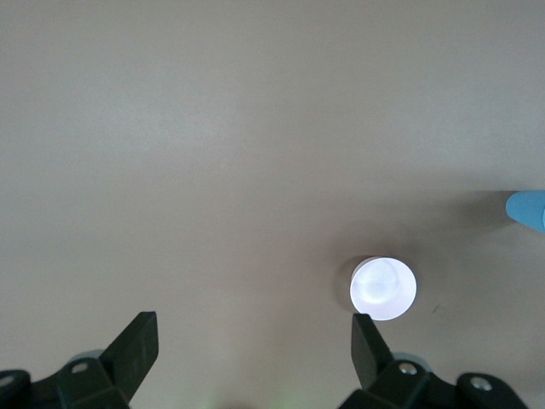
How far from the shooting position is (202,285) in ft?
2.091

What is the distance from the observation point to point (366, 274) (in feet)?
2.041

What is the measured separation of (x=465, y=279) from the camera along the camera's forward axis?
631 mm

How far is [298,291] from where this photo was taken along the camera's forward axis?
638 mm

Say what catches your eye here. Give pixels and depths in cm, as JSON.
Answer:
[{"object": "blue cup", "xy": [528, 210], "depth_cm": 54.0}]

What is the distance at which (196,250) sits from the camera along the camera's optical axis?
2.059 ft

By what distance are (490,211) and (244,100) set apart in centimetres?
49.7

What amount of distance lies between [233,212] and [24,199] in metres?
0.397

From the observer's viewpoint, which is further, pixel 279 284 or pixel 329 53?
pixel 279 284

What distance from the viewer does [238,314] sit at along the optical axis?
646 millimetres

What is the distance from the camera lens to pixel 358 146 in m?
0.597

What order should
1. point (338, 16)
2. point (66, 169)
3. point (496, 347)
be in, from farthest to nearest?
point (496, 347), point (66, 169), point (338, 16)

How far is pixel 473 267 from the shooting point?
627 mm

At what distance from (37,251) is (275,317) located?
47.8 cm

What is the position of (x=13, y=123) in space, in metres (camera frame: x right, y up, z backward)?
(-0.478, 0.153, -0.596)

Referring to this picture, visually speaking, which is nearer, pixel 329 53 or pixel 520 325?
pixel 329 53

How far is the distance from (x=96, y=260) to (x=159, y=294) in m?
0.137

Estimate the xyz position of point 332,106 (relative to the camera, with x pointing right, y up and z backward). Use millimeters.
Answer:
(102, 180, -587)
